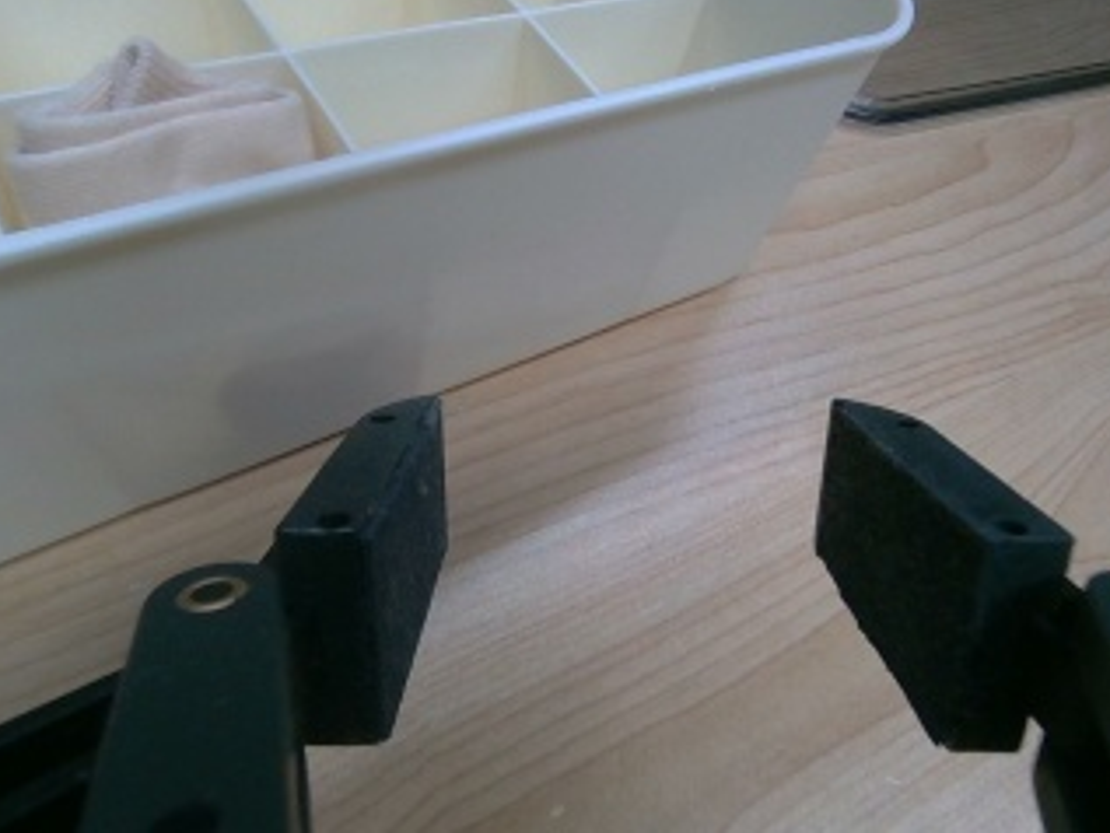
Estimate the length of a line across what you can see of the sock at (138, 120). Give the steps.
Actual size ≈ 4.4 cm
Edges: (14, 152), (275, 87)
Size in pixels = √((275 − 14)² + (152 − 87)²) = 269 px
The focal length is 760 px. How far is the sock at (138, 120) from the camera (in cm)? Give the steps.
Depth = focal length × actual size ÷ size in pixels = 760 × 4.4 ÷ 269 = 12.4 cm
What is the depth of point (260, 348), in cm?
12.2
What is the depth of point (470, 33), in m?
0.172
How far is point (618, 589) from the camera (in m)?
0.159
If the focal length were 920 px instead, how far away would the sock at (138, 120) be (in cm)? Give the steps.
Depth = focal length × actual size ÷ size in pixels = 920 × 4.4 ÷ 269 = 15.0 cm
